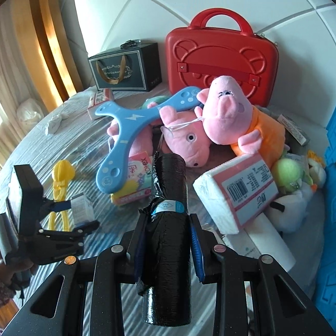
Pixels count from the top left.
estimated 3D distance, the red case at (223, 59) to the black roll at (168, 219) (millimeters)	376
estimated 3D distance, the dark gift bag at (125, 69) to the wrapped tissue block at (239, 191) (millimeters)	547
estimated 3D distance, the green ball at (288, 170) to the point at (212, 291) (millimeters)	225
estimated 3D distance, the point at (129, 254) to the point at (106, 47) (millimeters)	809
